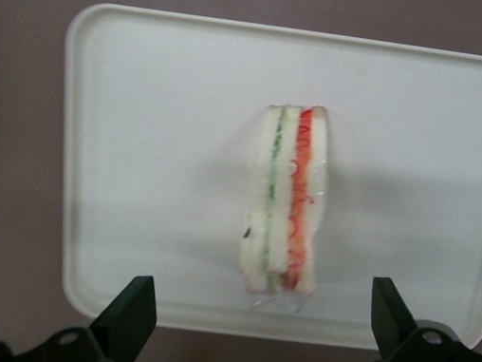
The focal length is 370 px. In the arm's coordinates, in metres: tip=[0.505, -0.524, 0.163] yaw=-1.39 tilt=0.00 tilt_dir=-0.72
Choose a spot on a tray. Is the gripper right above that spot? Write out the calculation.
Tray: pixel (131, 122)
Spot straight below the gripper: (274, 227)
Gap right in the picture ≈ -0.121 m
Gap up in the picture ≈ 0.064 m
Picture right, in the arm's axes = (cos(yaw), sin(yaw)) = (cos(-1.39), sin(-1.39)) = (0.180, -0.984)
Picture up, in the arm's axes = (-sin(yaw), cos(yaw)) = (0.984, 0.180)
Move = gap right × picture right + gap up × picture up = -0.121 × (0.180, -0.984) + 0.064 × (0.984, 0.180) = (0.041, 0.131) m
Goal = tip + move = (0.505, -0.524) + (0.041, 0.131) = (0.546, -0.393) m
Length of the move = √(0.041² + 0.131²) = 0.137 m
Lined up (within 0.02 m)? 0.137 ≥ 0.02, so no
